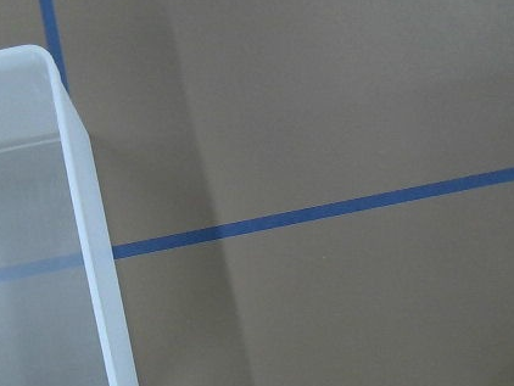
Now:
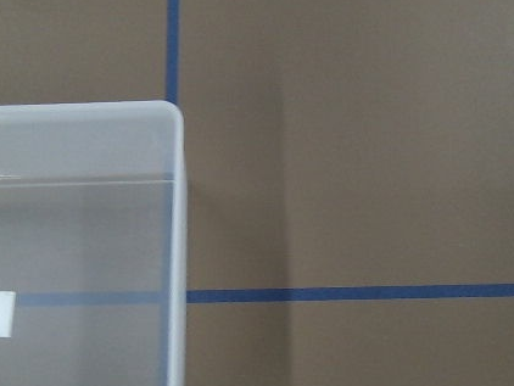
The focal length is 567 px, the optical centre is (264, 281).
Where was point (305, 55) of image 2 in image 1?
out of view
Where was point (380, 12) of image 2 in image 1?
out of view
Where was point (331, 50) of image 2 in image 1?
out of view
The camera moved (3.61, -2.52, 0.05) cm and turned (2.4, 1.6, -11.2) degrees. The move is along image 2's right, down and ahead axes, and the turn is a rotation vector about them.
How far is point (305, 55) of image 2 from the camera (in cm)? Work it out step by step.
Match in image 1: out of view, so can't triangulate
Depth by eye: about 44.5 cm
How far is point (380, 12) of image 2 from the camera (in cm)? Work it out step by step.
Match in image 1: out of view, so can't triangulate
Depth by eye: about 45.4 cm
